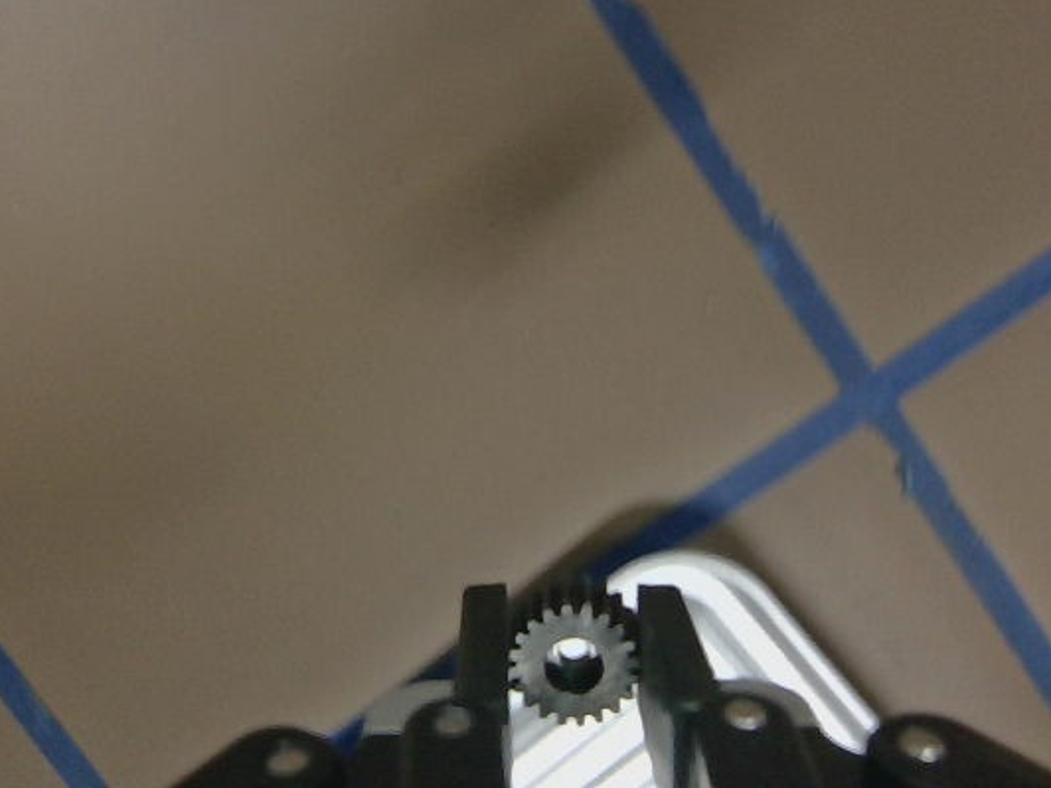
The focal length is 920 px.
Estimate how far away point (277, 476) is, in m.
0.257
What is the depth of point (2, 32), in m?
0.247
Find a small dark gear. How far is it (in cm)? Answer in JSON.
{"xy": [571, 658], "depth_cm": 15.2}
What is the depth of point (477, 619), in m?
0.145
